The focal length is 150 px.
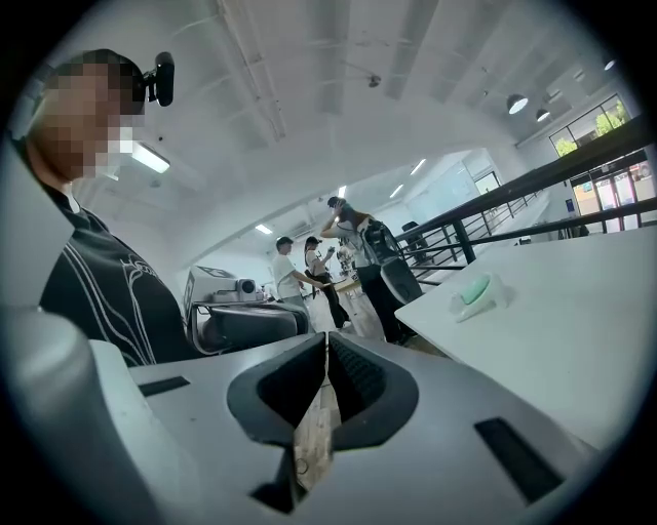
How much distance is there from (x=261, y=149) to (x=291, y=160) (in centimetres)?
61.3

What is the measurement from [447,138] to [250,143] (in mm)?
4088

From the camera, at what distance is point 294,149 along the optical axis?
7.872 feet

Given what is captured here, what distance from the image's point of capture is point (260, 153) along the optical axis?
2.344 meters

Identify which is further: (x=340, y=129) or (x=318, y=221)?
(x=318, y=221)

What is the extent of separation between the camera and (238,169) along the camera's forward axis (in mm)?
2346

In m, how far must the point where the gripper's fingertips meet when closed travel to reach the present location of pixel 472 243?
1.191

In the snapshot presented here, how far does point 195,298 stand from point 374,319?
99.30 inches

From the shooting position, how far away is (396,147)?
2.526m

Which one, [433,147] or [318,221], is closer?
[433,147]

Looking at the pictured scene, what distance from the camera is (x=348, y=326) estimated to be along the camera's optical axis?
95.88 inches

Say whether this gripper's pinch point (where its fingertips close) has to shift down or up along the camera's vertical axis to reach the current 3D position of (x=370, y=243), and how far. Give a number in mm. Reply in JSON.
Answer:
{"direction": "up", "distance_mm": 190}

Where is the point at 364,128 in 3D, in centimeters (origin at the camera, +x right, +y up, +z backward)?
(67.5, 244.0, -237.3)

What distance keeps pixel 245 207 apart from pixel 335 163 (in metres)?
1.762

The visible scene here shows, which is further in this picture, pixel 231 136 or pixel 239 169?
pixel 239 169

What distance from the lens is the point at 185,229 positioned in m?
2.414

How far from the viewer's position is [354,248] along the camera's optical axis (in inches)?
59.68

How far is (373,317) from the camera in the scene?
2415 mm

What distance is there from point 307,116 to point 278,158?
2.978 ft

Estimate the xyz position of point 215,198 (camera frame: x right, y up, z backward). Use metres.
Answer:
(-2.116, 1.120, -2.403)

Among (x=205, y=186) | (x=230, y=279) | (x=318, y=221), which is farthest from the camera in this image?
(x=318, y=221)

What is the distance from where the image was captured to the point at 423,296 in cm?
56.5

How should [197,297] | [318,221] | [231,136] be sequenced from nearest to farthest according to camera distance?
[197,297] → [231,136] → [318,221]

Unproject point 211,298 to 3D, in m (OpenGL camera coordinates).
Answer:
(-0.143, -0.049, -0.160)

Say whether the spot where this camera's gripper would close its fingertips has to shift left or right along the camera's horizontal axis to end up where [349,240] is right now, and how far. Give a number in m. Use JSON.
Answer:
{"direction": "right", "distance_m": 0.214}

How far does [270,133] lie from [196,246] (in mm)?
2477

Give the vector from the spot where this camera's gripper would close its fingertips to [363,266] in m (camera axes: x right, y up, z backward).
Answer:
(0.342, -0.020, -1.358)
